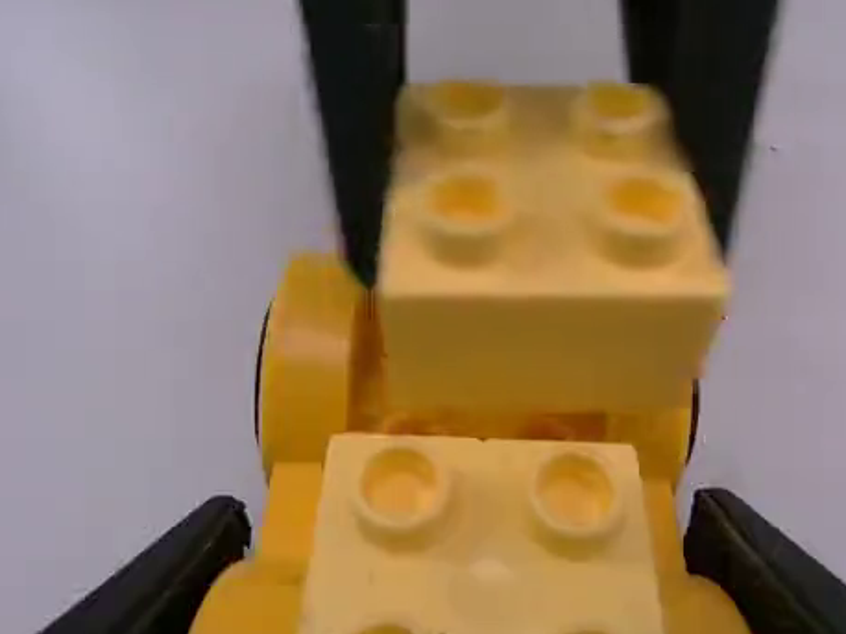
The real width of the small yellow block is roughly 3 cm.
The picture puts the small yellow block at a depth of 7 cm.
